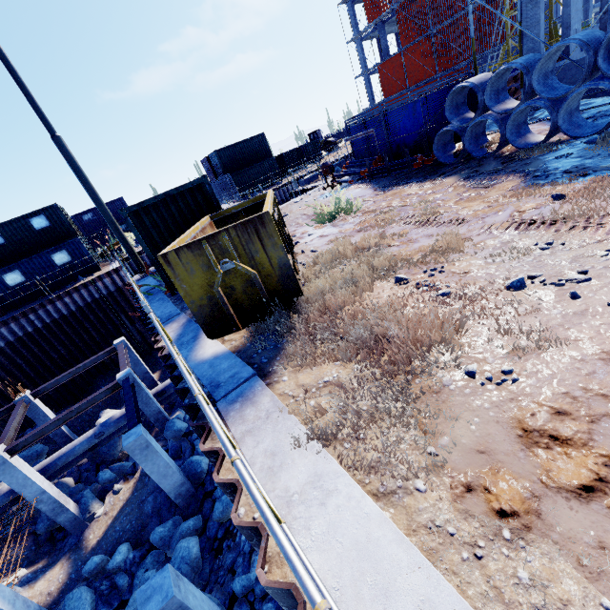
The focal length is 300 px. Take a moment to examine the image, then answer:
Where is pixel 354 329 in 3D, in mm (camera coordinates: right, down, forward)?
(595, 295, 3699)

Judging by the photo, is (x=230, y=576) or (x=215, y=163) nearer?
(x=230, y=576)

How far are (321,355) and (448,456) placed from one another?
192 cm

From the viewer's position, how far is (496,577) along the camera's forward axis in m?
1.65

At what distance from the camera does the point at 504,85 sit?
936cm

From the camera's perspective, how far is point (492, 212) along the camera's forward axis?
233 inches

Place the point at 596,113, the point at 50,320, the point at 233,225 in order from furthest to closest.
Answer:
the point at 50,320
the point at 596,113
the point at 233,225

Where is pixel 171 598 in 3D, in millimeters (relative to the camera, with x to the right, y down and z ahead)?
(-2235, 4891, 5090)

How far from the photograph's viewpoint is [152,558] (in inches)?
388

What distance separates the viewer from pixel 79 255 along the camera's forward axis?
69.8 ft

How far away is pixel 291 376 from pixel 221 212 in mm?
5538

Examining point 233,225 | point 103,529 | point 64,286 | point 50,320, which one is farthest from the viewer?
point 64,286

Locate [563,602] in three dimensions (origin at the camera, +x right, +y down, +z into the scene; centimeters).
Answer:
(127, 146, 149)

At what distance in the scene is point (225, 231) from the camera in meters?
4.60

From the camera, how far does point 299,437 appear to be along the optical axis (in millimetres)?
2885

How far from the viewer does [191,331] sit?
240 inches

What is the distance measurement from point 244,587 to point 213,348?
607 centimetres

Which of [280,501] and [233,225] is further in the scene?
[233,225]

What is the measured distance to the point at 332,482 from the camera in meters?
2.39

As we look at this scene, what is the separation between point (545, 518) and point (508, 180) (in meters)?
7.96

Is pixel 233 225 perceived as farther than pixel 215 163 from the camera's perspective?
No

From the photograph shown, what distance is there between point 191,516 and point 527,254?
1207cm

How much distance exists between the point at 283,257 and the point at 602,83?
8727mm
